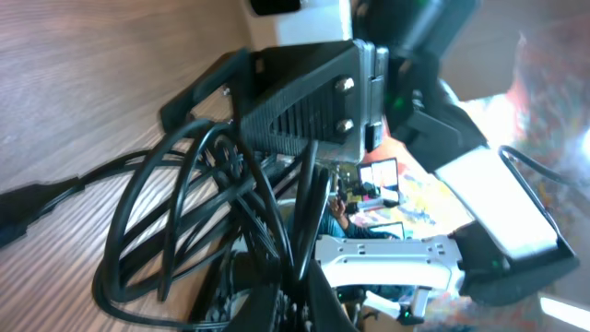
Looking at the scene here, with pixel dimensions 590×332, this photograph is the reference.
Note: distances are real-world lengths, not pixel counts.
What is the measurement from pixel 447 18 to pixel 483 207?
0.19m

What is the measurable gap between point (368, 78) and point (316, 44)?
0.112 feet

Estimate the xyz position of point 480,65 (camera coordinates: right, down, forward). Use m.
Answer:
(0.473, -0.258, 0.756)

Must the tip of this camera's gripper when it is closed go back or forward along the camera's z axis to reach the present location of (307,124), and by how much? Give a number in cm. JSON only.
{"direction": "forward", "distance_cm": 5.1}

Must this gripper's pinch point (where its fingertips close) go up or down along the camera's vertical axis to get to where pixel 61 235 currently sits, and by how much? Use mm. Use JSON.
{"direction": "down", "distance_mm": 24}

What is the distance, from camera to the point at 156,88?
15.34 inches

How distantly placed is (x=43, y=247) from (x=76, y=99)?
5.30 inches

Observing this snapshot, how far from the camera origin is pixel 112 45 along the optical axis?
32.6 cm

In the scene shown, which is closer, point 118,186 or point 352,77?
point 352,77

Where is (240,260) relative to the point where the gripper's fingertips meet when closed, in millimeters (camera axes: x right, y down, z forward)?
(-86, 113, 373)

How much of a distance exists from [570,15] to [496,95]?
73.01 inches

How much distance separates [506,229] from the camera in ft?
1.06

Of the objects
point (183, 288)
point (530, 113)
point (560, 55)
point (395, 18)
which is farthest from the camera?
point (530, 113)

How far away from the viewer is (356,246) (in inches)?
16.55

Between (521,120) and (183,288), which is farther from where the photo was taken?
(521,120)

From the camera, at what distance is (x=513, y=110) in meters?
2.22

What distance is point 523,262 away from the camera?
1.122 ft

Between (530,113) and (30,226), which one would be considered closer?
(30,226)

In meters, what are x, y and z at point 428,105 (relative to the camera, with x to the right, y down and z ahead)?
(0.109, -0.050, 0.245)

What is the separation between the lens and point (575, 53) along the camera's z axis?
203.2 cm

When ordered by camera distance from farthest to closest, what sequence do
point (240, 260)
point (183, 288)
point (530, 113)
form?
point (530, 113)
point (240, 260)
point (183, 288)

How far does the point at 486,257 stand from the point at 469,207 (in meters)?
0.11

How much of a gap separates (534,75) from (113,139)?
267.6cm

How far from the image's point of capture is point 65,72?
10.64 inches

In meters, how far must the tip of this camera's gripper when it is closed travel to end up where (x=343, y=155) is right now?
0.08

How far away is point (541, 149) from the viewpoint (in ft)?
7.72

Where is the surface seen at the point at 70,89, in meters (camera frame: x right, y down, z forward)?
(-0.207, -0.071, 0.272)
